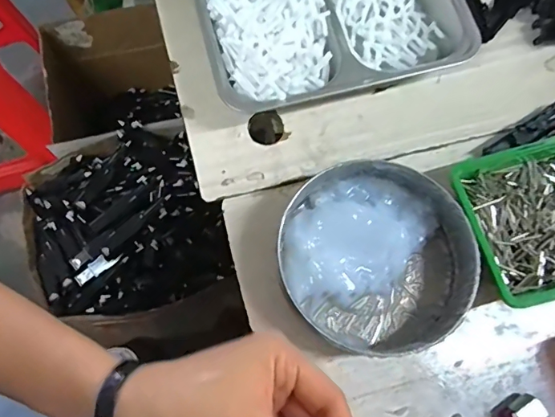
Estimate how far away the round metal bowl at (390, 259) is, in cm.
34.4
